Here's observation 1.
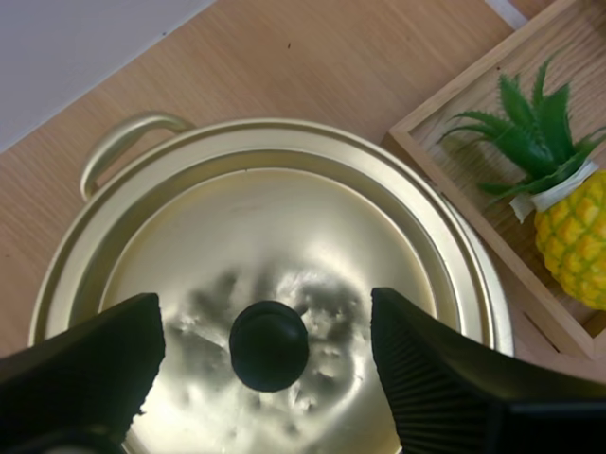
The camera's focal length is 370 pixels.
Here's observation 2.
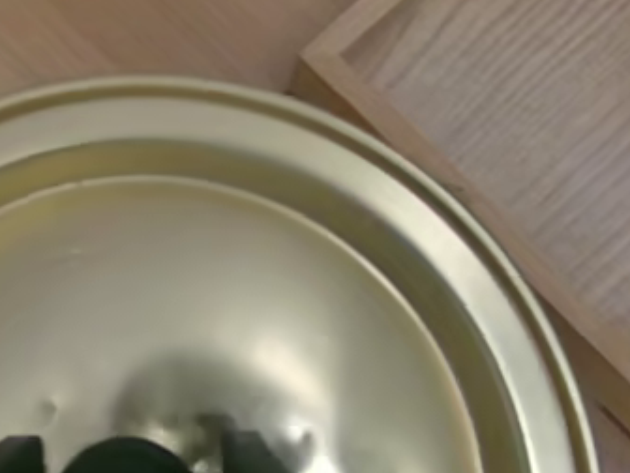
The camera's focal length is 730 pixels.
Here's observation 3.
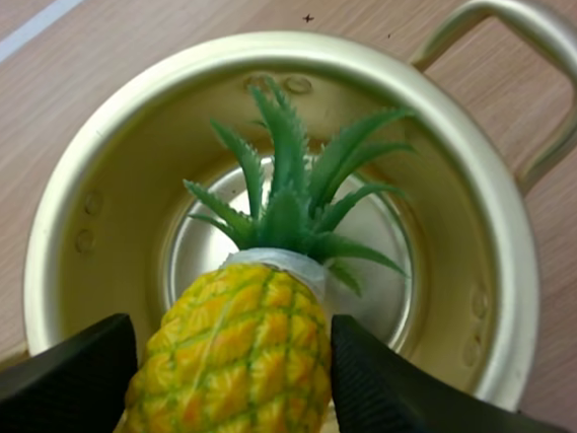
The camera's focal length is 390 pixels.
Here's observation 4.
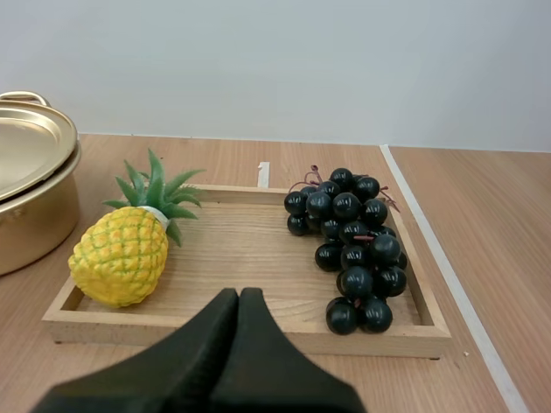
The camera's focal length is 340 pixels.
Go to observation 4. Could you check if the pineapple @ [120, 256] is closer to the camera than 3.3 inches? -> no
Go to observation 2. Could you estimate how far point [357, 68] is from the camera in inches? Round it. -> about 9 inches
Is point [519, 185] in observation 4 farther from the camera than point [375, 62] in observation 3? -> yes
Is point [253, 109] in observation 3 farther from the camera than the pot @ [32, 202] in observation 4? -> no
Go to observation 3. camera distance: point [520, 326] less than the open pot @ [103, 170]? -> yes
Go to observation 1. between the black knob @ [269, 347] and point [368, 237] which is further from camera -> point [368, 237]
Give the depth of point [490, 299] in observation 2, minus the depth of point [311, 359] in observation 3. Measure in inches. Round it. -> 2 inches
